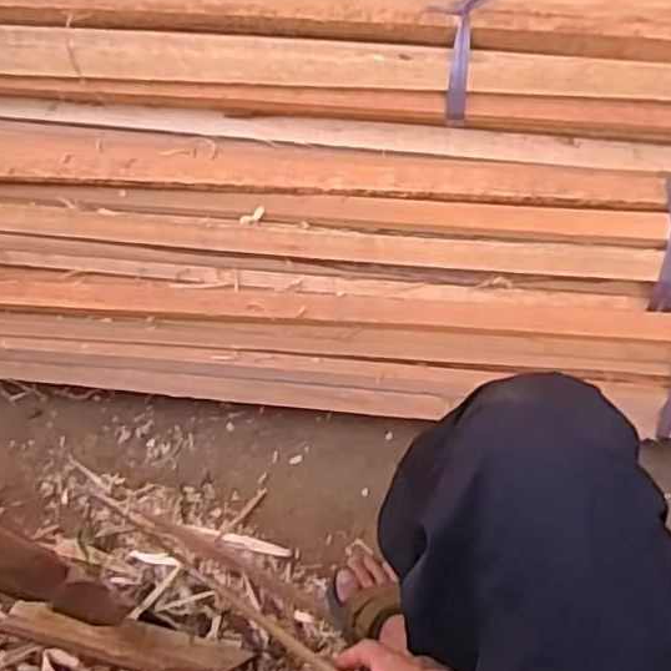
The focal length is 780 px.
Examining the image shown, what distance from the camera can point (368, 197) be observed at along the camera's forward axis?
0.850 m

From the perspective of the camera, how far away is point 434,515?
1.580 feet

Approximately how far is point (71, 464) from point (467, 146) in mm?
638

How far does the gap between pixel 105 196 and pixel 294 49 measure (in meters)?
0.267

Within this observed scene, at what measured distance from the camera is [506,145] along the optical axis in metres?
0.888

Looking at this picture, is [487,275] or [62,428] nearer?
[487,275]

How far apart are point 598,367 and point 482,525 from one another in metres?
0.433

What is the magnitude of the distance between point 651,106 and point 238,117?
454 mm

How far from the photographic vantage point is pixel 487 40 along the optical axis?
80.4cm

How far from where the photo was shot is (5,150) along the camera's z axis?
915 millimetres

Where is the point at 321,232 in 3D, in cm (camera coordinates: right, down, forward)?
(-1.5, -11.2, 85.8)

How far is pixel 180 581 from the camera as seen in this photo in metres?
0.949

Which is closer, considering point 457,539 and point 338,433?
point 457,539

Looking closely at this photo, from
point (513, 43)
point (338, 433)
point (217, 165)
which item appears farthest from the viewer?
point (338, 433)

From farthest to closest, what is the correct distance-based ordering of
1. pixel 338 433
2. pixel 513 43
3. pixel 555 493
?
pixel 338 433, pixel 513 43, pixel 555 493

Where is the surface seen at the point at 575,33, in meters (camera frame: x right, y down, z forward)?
(0.242, -0.304, 0.791)

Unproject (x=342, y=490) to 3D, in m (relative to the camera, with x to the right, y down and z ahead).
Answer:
(0.009, 0.195, 0.971)

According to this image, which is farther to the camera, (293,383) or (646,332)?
(293,383)

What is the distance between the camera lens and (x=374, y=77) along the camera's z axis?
829 mm

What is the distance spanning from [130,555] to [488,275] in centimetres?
56.1

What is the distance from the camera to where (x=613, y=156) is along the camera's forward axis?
86.2 cm

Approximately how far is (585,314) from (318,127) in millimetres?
363

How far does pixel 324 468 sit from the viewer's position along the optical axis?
38.59 inches
